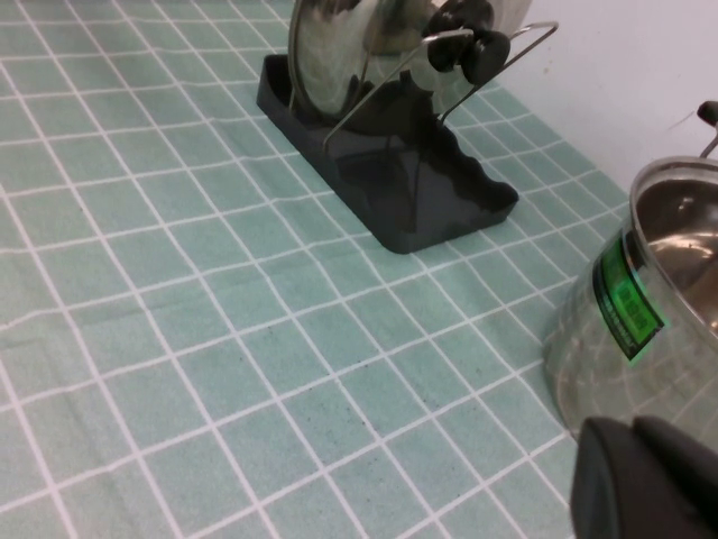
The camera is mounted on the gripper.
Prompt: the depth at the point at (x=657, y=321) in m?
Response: I'd say 0.370 m.

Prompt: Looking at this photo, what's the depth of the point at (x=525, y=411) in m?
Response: 0.445 m, roughly.

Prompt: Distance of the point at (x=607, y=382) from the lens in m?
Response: The depth is 0.411 m.

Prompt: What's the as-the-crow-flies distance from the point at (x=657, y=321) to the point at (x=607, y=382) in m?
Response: roughly 0.057 m

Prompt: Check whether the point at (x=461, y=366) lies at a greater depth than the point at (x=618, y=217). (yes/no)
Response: no

